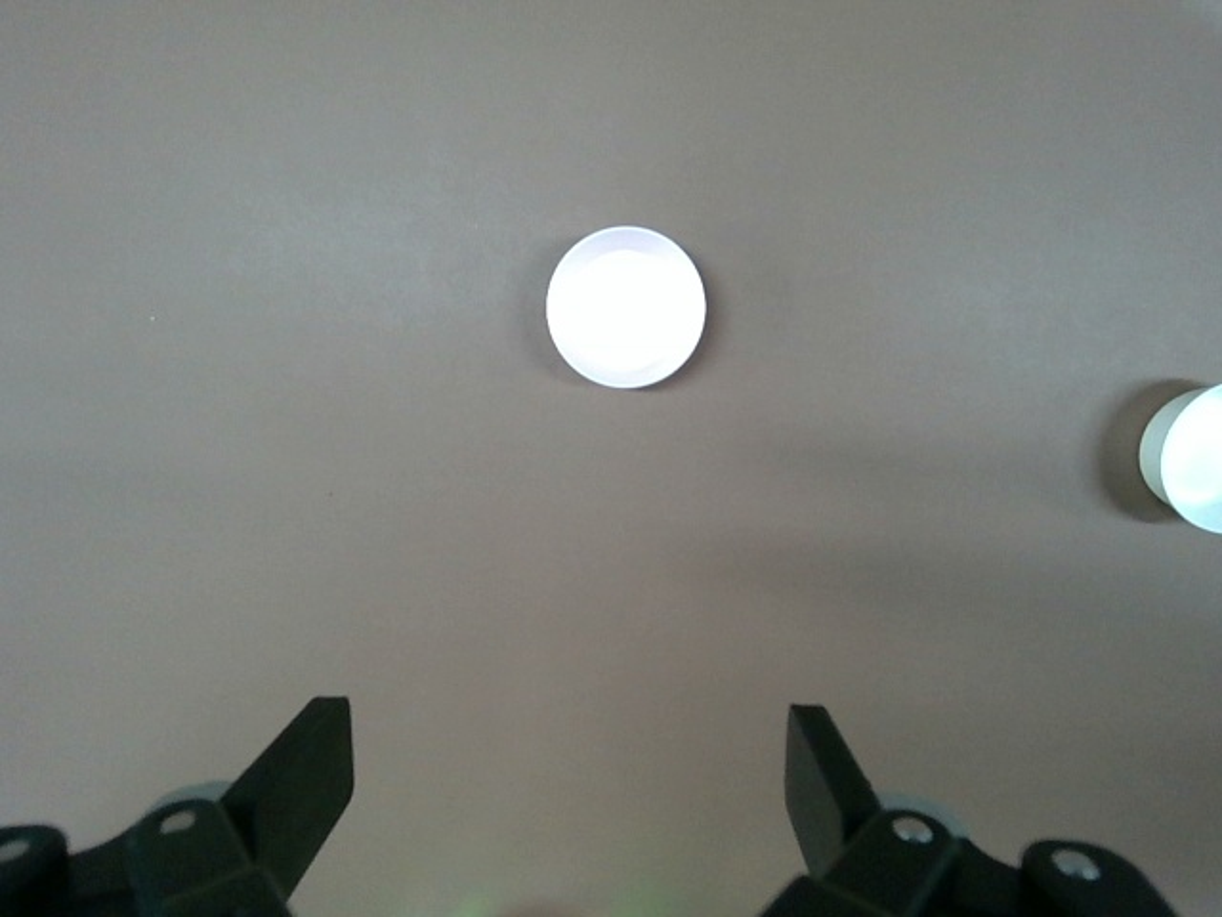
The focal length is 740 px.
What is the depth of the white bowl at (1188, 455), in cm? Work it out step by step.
True span: about 9.3 cm
Opposite edges: (1179, 396), (1179, 516)
Span in the image = 516 - 396 = 120 px
Distance from the camera = focal length * true span / span in the image = 740 * 9.3 / 120 = 57.4 cm
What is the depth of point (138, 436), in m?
0.633
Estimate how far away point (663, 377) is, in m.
0.568
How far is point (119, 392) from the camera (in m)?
0.628
